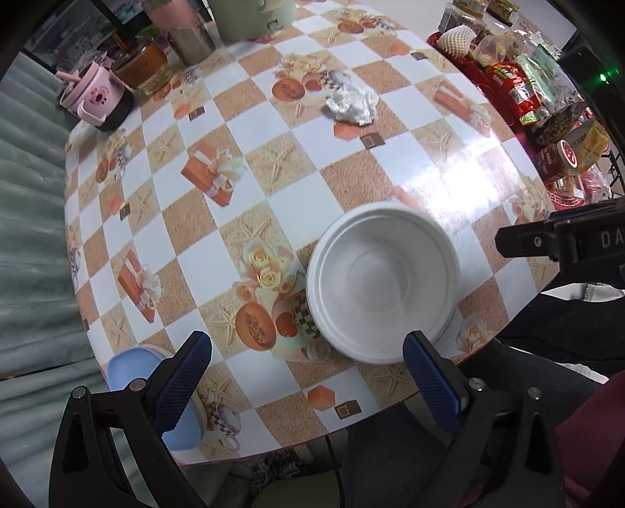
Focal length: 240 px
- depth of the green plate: no green plate visible
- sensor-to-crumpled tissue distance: 0.226 m
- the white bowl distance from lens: 0.231 m
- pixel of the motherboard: not visible
